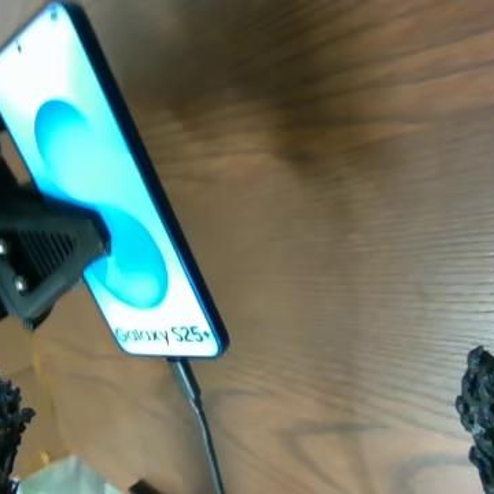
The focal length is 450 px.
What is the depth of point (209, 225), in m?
0.38
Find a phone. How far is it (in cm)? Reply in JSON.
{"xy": [51, 84], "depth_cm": 17.7}
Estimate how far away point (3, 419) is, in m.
0.09
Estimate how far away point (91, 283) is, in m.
0.23
